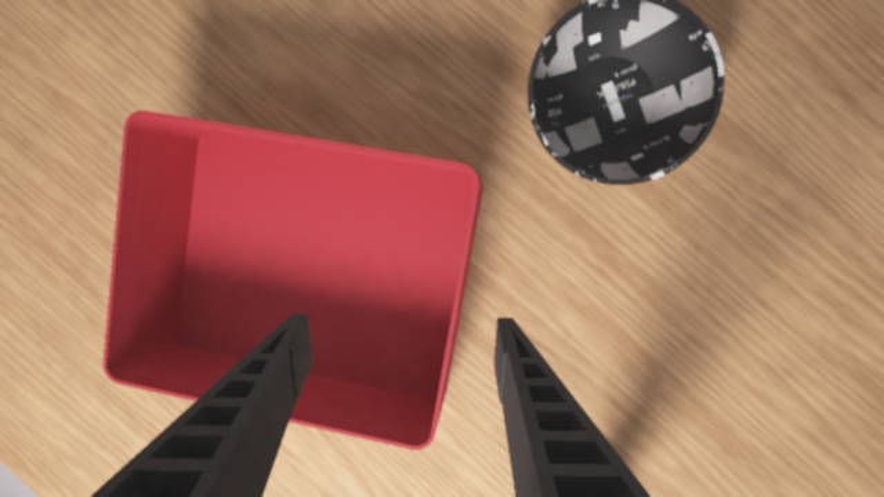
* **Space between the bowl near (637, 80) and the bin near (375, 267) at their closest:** 66 millimetres
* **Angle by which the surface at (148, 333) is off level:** 90°
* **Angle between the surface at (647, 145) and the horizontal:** 40°
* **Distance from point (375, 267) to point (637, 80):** 337 millimetres
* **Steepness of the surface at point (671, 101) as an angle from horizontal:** 39°
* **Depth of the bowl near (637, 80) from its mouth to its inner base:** 56 millimetres
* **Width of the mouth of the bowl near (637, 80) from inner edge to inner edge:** 165 millimetres
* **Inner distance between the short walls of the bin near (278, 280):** 324 millimetres
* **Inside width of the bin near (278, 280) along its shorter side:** 257 millimetres
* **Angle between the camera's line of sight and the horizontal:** 81°
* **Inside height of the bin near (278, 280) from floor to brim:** 109 millimetres
